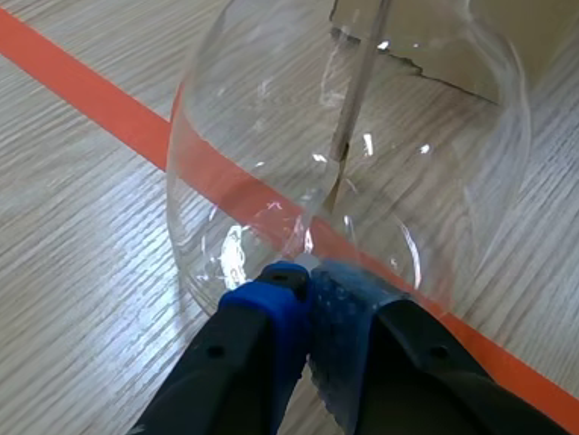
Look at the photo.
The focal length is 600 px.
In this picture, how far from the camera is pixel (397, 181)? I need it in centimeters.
I'd say 22.8 cm.
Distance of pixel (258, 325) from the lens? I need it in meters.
0.100 m from the camera.
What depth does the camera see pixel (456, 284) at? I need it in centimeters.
Close to 20.5 cm.
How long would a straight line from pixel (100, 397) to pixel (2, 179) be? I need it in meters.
I get 0.093 m.
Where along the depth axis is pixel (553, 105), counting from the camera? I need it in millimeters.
Somewhere near 271 mm.
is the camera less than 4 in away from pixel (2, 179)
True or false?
False.
